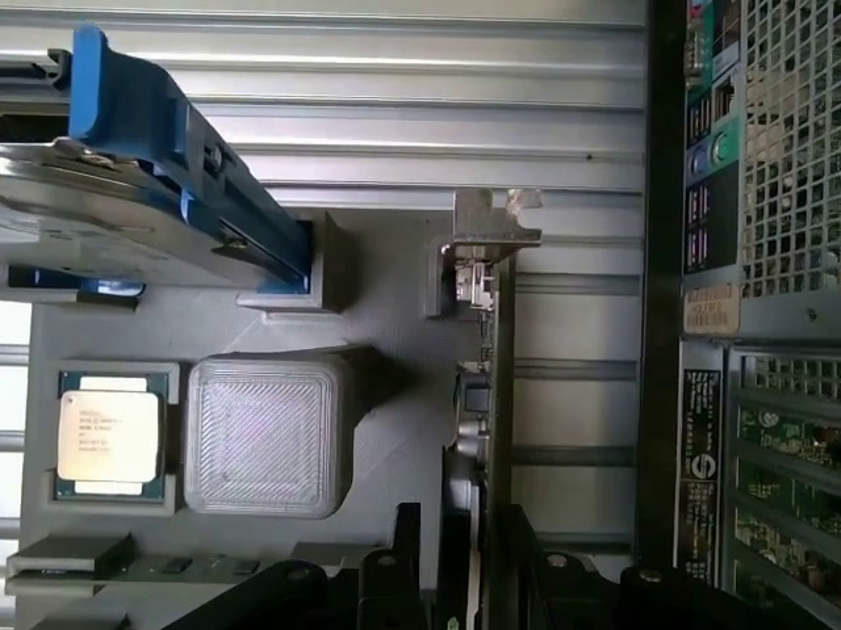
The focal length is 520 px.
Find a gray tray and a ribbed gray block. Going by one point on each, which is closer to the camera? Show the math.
Gray tray: pixel (396, 395), depth ≈ 22.8 cm
Ribbed gray block: pixel (270, 435), depth ≈ 9.0 cm
Comparison: 9.0 < 22.8
Closer to the camera: ribbed gray block
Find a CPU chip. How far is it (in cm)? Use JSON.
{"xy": [109, 437], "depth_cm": 21.3}
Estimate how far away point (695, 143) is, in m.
0.209
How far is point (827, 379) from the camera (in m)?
0.154
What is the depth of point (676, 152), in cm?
21.9
